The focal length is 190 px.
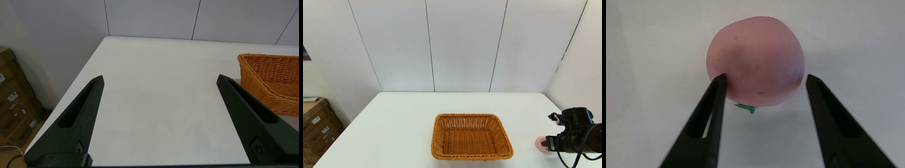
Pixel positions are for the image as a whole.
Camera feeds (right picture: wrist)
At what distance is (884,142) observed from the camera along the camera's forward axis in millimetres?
210

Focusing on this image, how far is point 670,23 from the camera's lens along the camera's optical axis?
14.5cm

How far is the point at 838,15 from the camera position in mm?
180

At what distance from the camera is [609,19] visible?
0.431 feet

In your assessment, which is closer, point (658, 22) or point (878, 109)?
point (658, 22)

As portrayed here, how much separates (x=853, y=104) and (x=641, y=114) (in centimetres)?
20.6

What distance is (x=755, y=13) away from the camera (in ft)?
0.53

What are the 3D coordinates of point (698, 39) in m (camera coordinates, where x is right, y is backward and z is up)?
(-0.048, -0.152, 0.038)

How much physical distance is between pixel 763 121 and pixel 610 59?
0.466 ft

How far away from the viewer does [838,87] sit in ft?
0.61

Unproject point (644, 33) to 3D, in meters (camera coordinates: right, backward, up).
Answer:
(-0.091, -0.140, 0.042)

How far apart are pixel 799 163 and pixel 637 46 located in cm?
18.5

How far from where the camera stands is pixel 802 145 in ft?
0.60

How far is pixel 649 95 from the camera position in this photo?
0.15 m

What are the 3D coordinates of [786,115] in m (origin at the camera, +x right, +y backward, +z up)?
(0.028, -0.173, -0.030)

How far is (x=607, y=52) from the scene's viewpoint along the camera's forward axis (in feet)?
0.43

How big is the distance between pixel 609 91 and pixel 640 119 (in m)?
0.03

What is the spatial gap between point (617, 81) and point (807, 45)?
0.557 feet

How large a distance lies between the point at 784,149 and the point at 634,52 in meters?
0.16

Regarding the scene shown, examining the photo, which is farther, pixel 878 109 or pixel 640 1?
pixel 878 109
